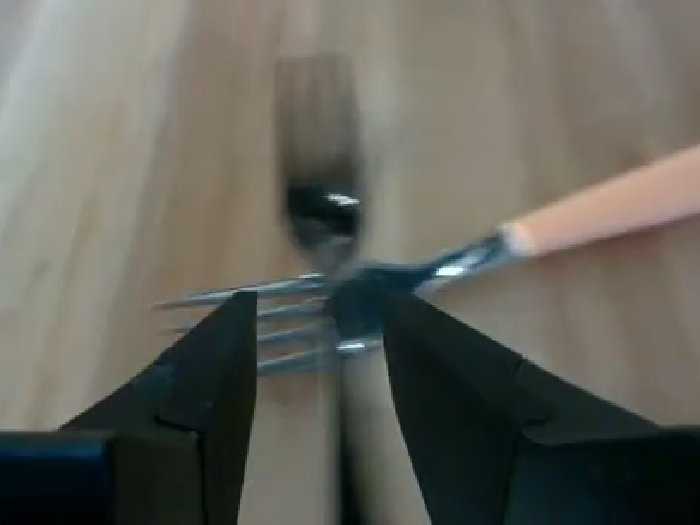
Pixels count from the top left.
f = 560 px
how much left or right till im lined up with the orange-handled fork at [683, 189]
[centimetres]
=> right: 9.6 centimetres
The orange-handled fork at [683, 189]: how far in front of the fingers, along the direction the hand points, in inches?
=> approx. 1.6 inches
